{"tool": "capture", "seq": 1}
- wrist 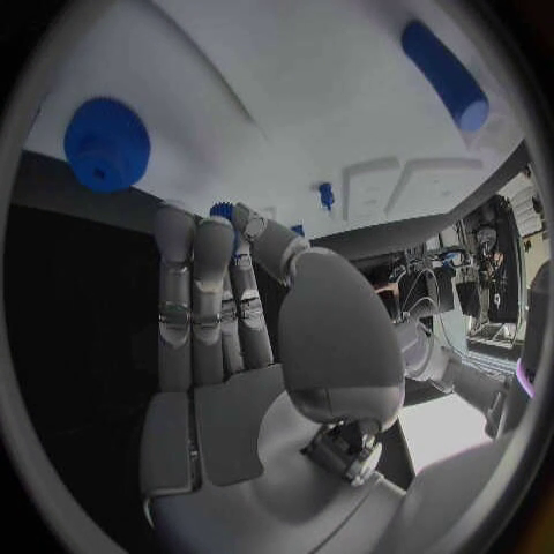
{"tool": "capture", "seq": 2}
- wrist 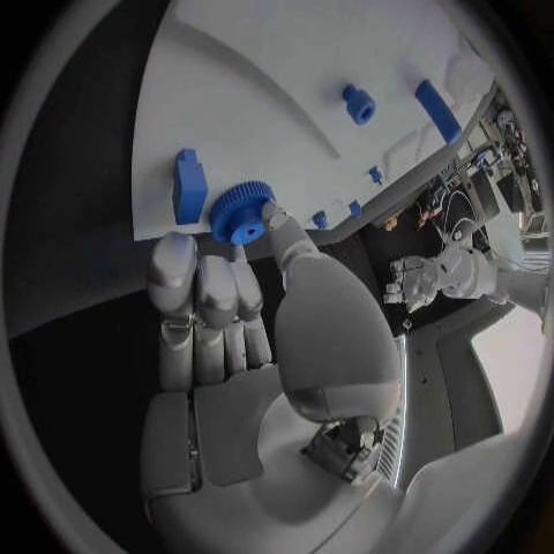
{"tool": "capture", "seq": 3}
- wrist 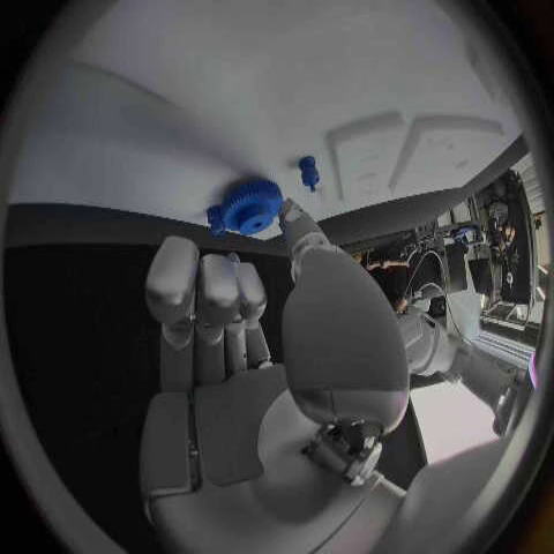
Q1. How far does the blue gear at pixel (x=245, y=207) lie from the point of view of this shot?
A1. 13.2cm

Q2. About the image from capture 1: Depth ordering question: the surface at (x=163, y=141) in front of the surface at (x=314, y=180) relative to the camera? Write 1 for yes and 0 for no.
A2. 1

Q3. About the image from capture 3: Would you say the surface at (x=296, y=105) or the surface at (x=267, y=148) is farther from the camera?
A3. The surface at (x=267, y=148)

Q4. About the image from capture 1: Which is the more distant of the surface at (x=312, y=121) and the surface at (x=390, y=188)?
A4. The surface at (x=390, y=188)

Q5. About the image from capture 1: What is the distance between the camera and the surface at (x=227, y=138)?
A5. 8.3cm

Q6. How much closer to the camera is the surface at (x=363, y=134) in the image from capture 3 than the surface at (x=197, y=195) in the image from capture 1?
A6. 5.8cm

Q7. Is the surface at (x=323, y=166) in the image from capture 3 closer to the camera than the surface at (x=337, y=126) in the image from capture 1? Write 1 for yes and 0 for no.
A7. 0

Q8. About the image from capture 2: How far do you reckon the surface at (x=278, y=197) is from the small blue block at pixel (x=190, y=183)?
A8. 10.1cm

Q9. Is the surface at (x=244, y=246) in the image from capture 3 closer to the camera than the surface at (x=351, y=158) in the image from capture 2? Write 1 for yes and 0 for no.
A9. 0

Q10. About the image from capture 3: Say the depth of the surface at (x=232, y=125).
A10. 6.8cm

